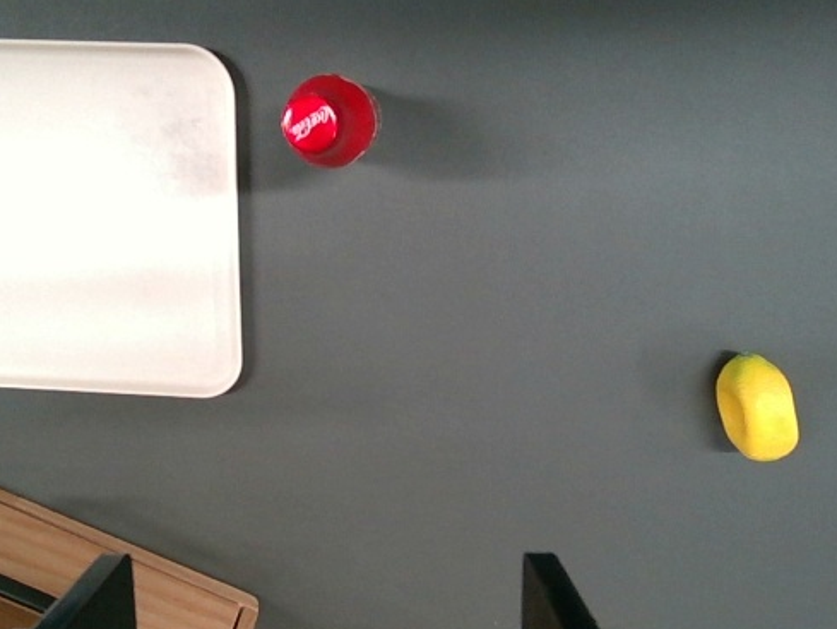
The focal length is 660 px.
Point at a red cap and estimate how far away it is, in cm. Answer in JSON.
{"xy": [310, 124], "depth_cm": 30.1}
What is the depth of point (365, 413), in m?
0.537
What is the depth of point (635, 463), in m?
0.540
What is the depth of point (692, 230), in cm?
48.1
